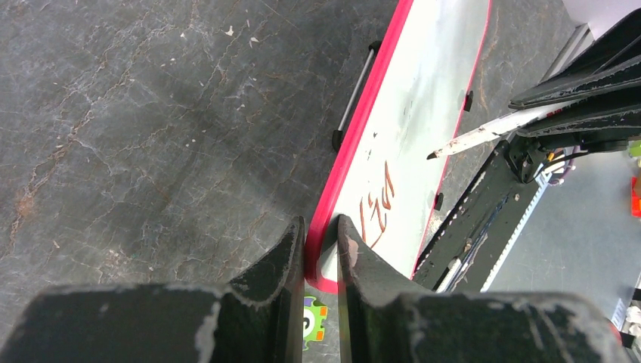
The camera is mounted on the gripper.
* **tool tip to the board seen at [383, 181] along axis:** 40 mm
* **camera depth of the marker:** 177 mm
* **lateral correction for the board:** right by 36 mm
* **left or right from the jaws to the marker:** right
